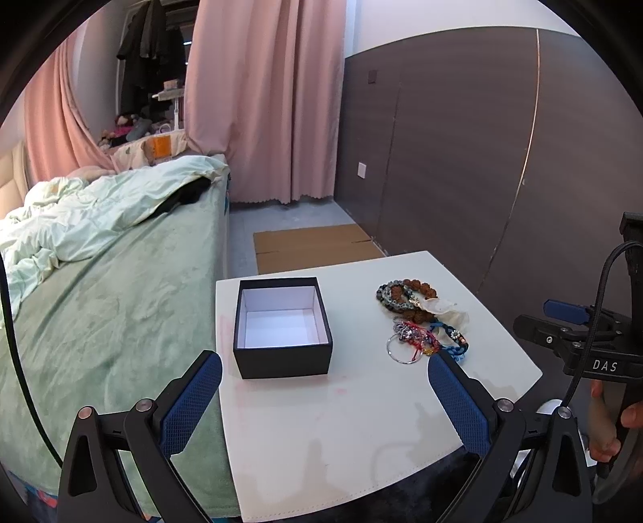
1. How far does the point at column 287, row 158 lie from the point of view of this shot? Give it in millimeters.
1499 millimeters
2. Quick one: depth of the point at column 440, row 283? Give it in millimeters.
429 millimeters
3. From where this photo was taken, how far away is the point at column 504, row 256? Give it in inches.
24.9 inches
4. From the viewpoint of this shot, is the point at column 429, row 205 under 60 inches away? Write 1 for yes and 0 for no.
1
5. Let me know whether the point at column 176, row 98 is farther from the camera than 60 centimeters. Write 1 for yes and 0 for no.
1
